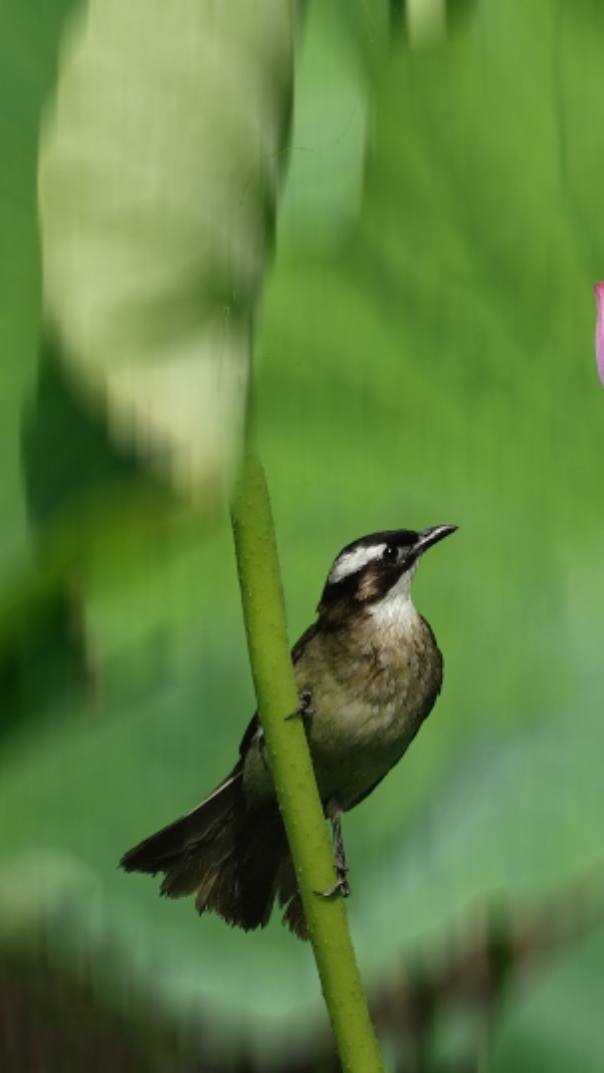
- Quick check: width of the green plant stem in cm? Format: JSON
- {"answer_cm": 1.1}
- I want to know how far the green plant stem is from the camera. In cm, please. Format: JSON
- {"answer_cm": 68.1}
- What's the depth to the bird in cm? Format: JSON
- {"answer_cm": 83.2}
